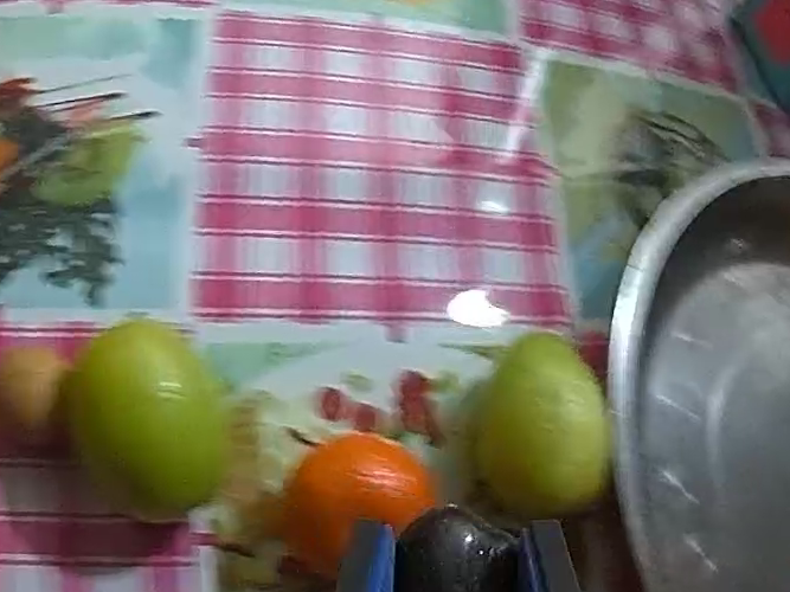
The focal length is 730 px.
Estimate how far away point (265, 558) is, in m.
0.190
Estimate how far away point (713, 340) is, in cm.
26.3
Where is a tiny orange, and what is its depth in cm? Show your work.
Position in the image: (352, 478)
Opposite edges: (283, 538), (414, 454)
Span in pixels = sqrt((414 - 283)^2 + (538 - 454)^2) = 156 px
True span: about 3.9 cm
Distance from the camera = focal length * true span / span in pixels = 730 * 3.9 / 156 = 18.2 cm
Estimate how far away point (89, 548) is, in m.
0.174
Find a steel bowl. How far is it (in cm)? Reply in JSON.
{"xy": [774, 425], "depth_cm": 26.1}
